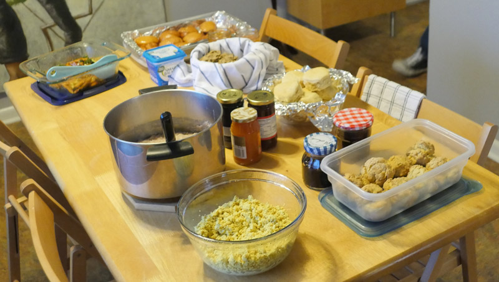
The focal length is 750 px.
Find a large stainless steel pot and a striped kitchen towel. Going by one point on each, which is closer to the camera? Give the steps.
Large stainless steel pot: pixel (171, 155), depth ≈ 148.0 cm
Striped kitchen towel: pixel (228, 72), depth ≈ 200.6 cm
Compare the depths: 148.0 < 200.6
Answer: large stainless steel pot
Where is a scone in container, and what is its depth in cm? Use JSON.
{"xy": [388, 150], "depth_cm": 162.5}
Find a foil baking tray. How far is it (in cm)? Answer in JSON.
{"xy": [187, 48], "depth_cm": 236.0}
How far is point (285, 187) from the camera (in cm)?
153.3
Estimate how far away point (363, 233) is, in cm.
146.4
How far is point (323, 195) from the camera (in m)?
1.584
